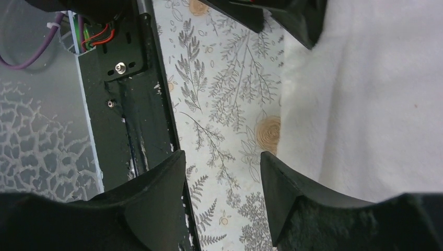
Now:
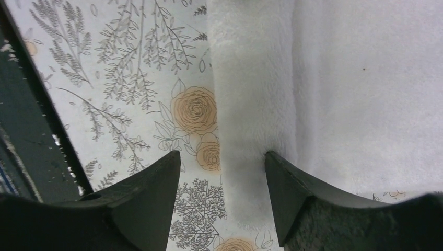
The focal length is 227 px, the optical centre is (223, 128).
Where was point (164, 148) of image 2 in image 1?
[246, 161]
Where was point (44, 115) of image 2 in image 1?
[168, 130]
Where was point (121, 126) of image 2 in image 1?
[217, 141]
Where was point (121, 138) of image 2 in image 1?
[215, 150]
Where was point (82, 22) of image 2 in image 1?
[203, 71]
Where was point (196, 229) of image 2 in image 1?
[263, 236]
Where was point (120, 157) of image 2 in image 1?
[212, 165]
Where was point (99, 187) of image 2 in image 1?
[193, 186]
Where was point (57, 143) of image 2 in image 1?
[172, 150]
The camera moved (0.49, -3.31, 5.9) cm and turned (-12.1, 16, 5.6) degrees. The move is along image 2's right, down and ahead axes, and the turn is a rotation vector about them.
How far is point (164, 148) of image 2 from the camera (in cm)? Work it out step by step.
Same point in image 1: (246, 161)
Lens distortion: small
Without the rotation = (246, 161) rotated by (12.1, -16, -5.6) degrees = (183, 113)
Disparity in y = 113 - 148 = -35 px
Pixels from centre = 113 - 128 = -15 px
Depth = (focal length · move down - pixels from centre · move ahead) / disparity = (227 · (-3.31) - (-15) · 5.9) / (-35) = (-751.37 - (-88.5)) / (-35) = -662.87 / (-35) = 18.9 cm
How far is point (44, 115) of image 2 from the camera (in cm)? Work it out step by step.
Same point in image 1: (168, 130)
Lens distortion: small
Without the rotation = (168, 130) rotated by (12.1, -16, -5.6) degrees = (90, 88)
Disparity in x = 90 - 44 = 46 px
Pixels from centre = 90 - 223 = -133 px
Depth = (focal length · move right - pixels from centre · move ahead) / disparity = (227 · 0.49 - (-133) · 5.9) / 46 = (111.23 - (-784.7)) / 46 = 895.93 / 46 = 19.5 cm
